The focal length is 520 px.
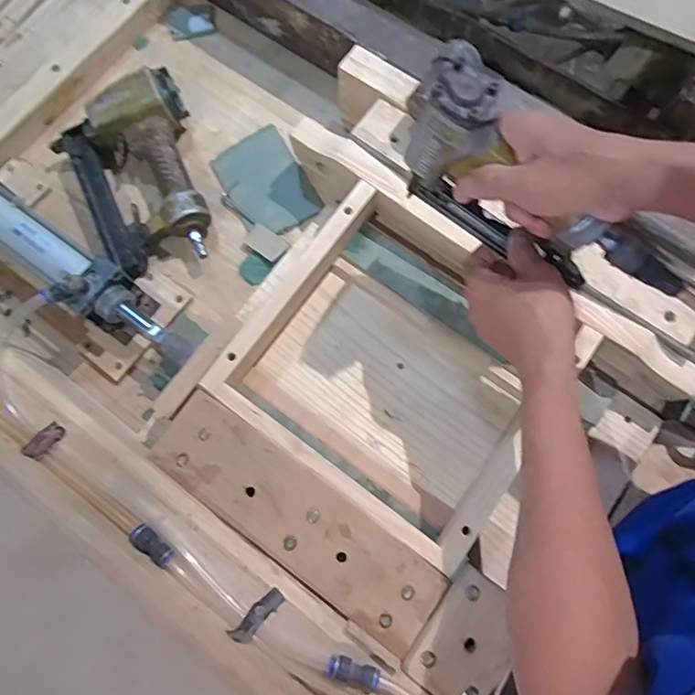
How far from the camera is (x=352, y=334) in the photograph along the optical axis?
1.856 ft

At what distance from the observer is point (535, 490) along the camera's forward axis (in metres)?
0.371

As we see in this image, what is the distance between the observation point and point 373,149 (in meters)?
0.556

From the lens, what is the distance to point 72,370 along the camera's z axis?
0.570 meters

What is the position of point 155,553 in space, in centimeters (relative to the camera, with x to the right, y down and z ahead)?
(-15.9, 17.1, 43.4)

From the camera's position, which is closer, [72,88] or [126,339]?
[126,339]

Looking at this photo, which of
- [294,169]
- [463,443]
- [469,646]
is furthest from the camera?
[294,169]

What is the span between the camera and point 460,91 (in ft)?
1.256

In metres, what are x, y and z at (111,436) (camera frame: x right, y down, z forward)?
(-0.213, 0.080, 0.472)

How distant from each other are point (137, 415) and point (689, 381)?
0.556m

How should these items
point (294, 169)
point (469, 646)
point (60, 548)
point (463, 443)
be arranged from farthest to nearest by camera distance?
point (294, 169)
point (463, 443)
point (469, 646)
point (60, 548)

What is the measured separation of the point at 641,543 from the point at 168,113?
2.147ft

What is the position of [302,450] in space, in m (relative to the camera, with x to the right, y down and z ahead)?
(-0.042, 0.096, 0.488)

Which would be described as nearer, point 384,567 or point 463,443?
point 384,567

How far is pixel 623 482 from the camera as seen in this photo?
528 millimetres

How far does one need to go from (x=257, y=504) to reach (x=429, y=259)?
1.078 ft

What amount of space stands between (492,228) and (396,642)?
37.2cm

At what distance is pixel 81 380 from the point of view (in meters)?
0.568

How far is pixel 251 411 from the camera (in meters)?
0.494

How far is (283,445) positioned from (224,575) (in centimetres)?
11.9

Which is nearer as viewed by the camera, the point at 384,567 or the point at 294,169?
the point at 384,567

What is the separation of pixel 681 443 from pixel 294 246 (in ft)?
1.535

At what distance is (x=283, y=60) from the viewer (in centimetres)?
67.5
